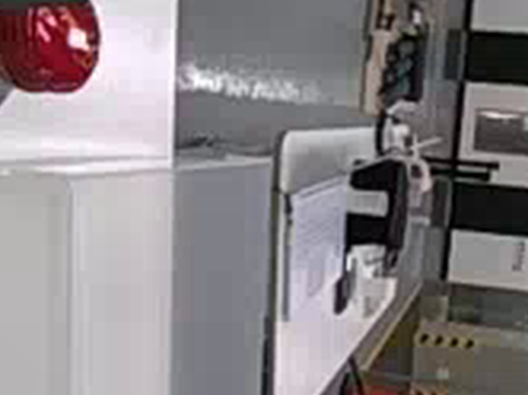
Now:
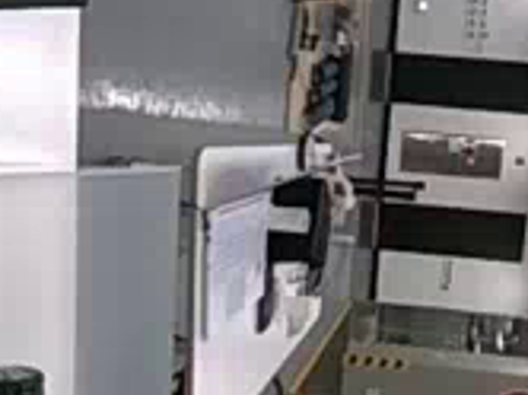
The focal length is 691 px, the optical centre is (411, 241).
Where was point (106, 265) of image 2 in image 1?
[201, 254]
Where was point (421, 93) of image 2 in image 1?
[496, 72]
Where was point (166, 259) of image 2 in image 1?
[258, 249]
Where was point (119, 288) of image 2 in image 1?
[213, 276]
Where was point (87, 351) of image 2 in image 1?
[183, 337]
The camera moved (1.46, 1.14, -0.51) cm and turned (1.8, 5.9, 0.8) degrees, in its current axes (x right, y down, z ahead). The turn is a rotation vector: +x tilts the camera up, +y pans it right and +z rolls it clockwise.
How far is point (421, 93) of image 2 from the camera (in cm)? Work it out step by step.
In image 1: (496, 72)
Lens distortion: small
Corrected for the turn = (496, 72) rotated by (-1.8, -5.9, -0.8) degrees = (422, 95)
Parallax in y = 95 − 93 = 2 px, too small to triangulate
Depth by eye ≈ 733.7 cm
